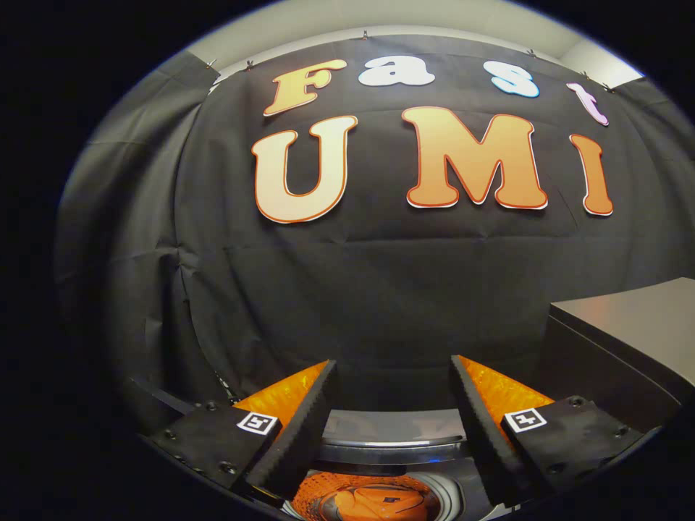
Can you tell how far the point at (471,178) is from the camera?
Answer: 46.8 cm
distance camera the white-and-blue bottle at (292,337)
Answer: no white-and-blue bottle in view
